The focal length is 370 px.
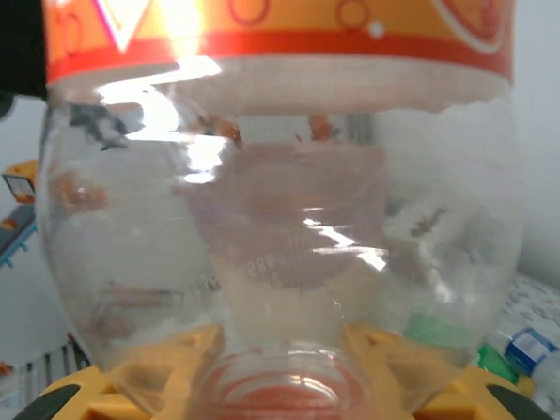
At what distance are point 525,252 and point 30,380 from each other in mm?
929

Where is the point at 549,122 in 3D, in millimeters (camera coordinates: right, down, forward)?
(430, -140, 587)

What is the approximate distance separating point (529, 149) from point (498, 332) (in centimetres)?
31.8

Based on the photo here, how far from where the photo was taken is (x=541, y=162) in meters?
0.62

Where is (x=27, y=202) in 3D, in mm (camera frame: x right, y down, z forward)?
(-403, -12, 585)

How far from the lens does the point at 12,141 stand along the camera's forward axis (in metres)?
0.54

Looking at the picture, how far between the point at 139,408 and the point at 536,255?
0.81 metres

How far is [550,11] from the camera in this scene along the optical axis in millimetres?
534

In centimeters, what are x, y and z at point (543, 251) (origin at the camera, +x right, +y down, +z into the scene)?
(48.2, 7.6, 67.1)

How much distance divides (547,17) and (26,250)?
88.5 centimetres

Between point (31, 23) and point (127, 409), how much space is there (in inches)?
6.00

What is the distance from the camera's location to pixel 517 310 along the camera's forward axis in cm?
60.7

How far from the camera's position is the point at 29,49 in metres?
0.14

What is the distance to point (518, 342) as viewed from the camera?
19.43 inches

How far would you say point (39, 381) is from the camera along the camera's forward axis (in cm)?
62.8

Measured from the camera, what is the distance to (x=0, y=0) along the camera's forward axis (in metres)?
0.14

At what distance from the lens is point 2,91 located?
0.465 ft
